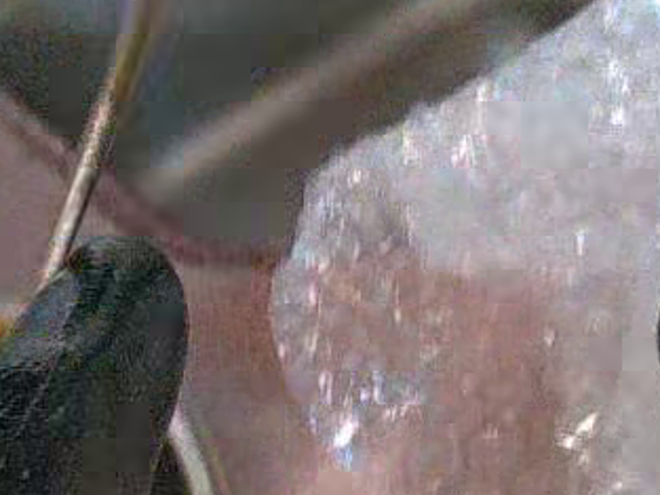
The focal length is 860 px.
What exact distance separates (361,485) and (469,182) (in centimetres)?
5.8

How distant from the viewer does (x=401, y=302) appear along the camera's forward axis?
14.5cm

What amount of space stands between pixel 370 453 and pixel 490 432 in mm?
21

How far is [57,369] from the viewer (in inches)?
2.88

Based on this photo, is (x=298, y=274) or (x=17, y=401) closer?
(x=17, y=401)

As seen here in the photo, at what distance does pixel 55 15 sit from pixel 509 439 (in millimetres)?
368

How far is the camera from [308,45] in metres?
0.529

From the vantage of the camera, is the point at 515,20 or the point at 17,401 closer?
the point at 17,401

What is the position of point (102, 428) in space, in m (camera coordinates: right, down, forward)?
(-0.020, 0.016, 0.076)

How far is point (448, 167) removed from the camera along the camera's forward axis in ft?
0.489

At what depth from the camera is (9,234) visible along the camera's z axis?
0.822 feet

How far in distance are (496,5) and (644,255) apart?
0.469 metres

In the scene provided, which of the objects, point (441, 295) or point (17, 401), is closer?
point (17, 401)

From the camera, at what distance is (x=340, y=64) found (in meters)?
0.542

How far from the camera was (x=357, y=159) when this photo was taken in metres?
0.147

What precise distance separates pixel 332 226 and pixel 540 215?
0.036 m

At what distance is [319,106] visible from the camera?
0.532 meters

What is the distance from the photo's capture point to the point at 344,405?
0.478 feet

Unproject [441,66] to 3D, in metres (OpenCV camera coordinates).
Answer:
(0.072, -0.115, 0.542)

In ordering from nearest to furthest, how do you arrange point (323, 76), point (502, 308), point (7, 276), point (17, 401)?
point (17, 401), point (502, 308), point (7, 276), point (323, 76)

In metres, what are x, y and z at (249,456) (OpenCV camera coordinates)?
(-0.015, 0.041, 0.168)

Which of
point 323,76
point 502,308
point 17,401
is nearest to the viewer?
point 17,401

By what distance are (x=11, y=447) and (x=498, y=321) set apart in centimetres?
9.3
